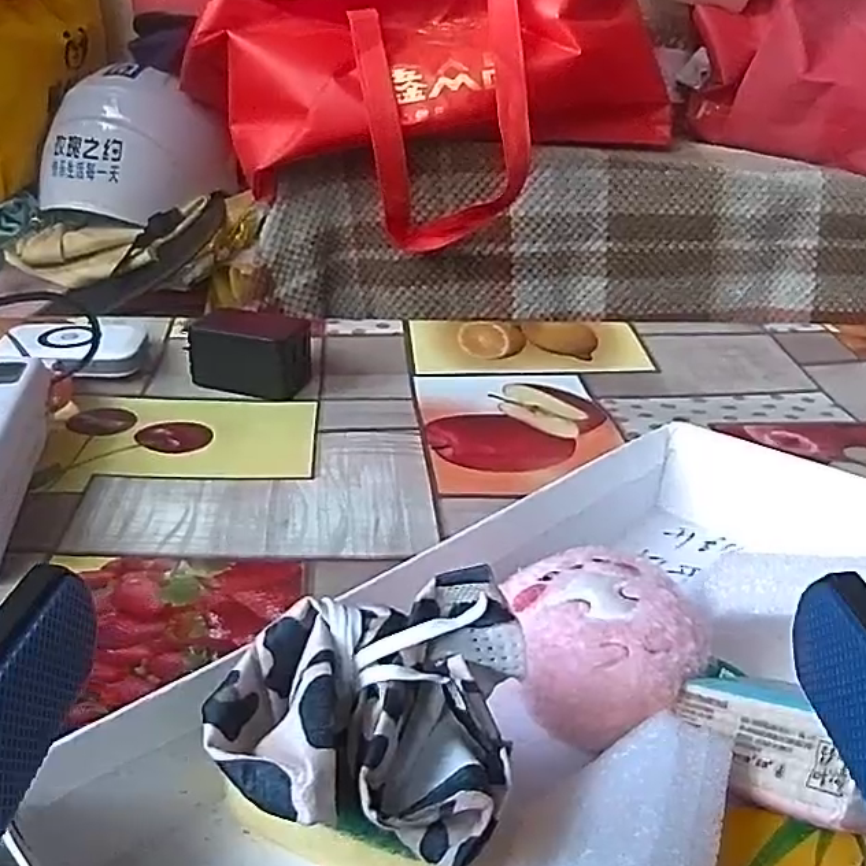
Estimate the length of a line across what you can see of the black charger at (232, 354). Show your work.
Real span ~ 7.3 cm
Endpoints: (188, 354), (311, 354)
Span in pixels = 311 - 188 = 123 px
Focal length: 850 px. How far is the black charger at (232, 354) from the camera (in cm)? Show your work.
Distance from the camera = focal length * real span / span in pixels = 850 * 7.3 / 123 = 50.4 cm
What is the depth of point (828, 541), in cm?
31.3
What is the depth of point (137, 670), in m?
0.244
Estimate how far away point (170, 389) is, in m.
0.474
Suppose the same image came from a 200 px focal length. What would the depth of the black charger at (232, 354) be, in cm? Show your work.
Distance from the camera = focal length * real span / span in pixels = 200 * 7.3 / 123 = 11.9 cm
